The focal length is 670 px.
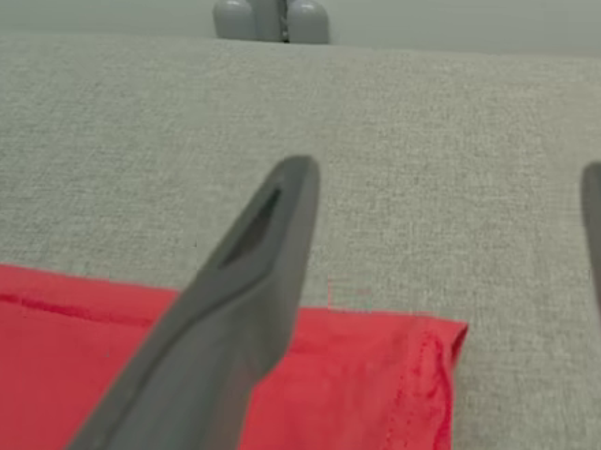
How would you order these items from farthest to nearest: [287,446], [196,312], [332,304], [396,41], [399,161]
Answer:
1. [396,41]
2. [399,161]
3. [332,304]
4. [287,446]
5. [196,312]

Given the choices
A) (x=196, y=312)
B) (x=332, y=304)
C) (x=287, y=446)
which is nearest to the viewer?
(x=196, y=312)

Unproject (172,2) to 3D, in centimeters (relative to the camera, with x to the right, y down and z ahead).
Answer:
(-12.0, -21.4, 65.4)

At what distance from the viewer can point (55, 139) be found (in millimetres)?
297

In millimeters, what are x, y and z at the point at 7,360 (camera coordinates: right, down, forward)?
(-79, 36, 212)

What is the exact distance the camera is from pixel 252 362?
0.085m

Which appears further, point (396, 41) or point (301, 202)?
point (396, 41)

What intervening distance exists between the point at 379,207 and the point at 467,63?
13.1cm

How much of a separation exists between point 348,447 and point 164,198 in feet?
0.414

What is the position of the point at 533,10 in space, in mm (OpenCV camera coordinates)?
(212, -200, 575)

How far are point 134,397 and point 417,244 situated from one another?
0.172 m

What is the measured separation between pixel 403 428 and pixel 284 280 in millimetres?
100

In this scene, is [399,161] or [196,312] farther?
[399,161]

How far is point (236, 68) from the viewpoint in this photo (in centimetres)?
34.0

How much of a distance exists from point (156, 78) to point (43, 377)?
0.555 feet

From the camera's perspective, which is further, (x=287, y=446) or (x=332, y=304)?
(x=332, y=304)

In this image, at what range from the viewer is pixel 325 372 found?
0.194 meters

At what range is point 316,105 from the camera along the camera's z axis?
1.003ft

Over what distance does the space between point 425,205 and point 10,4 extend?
58.9cm

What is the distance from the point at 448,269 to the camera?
226mm

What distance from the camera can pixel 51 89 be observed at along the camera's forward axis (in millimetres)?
332

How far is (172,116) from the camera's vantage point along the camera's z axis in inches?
12.08

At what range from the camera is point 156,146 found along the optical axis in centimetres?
28.9
